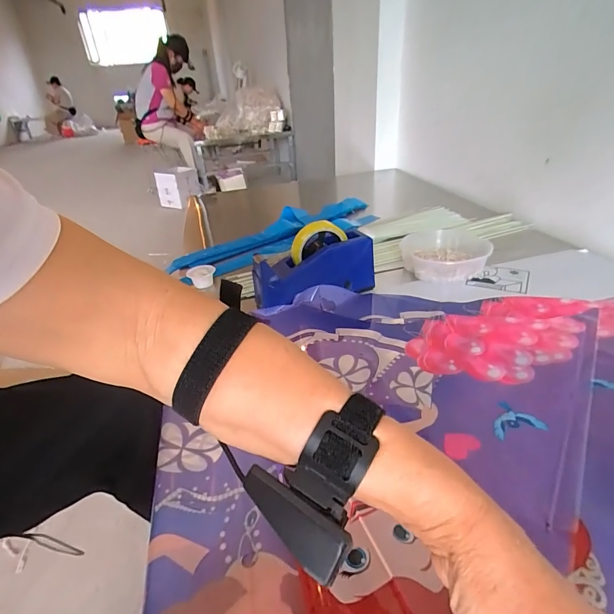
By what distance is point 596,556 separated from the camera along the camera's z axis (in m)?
0.266

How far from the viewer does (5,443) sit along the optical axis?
411mm

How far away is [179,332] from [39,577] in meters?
0.833

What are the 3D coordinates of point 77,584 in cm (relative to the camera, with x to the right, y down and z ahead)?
(-43.6, 52.6, 70.3)

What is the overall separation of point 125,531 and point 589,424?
87.4 cm

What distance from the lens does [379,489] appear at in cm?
20.0

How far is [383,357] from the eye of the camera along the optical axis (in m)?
0.492

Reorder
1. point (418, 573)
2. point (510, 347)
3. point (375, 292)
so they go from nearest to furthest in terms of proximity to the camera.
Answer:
point (418, 573)
point (510, 347)
point (375, 292)

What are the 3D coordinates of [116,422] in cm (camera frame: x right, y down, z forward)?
(-22.7, 13.8, 44.2)

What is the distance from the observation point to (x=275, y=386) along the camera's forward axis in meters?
0.213

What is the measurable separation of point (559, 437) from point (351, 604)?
0.828 feet

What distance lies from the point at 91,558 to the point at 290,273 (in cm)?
70.4

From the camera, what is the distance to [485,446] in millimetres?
352

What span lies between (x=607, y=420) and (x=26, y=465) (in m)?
0.615

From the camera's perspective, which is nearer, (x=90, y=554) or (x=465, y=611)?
(x=465, y=611)

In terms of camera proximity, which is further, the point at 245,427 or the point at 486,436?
the point at 486,436

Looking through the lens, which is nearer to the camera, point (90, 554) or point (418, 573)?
point (418, 573)

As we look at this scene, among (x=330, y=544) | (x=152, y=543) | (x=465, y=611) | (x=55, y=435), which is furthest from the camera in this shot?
(x=55, y=435)

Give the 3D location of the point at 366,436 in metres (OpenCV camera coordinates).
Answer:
(0.033, 0.071, 0.203)

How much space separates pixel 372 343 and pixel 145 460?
324mm

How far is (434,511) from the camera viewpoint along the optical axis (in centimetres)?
18.7

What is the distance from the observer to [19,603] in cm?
67.4

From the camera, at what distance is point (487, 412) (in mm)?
390
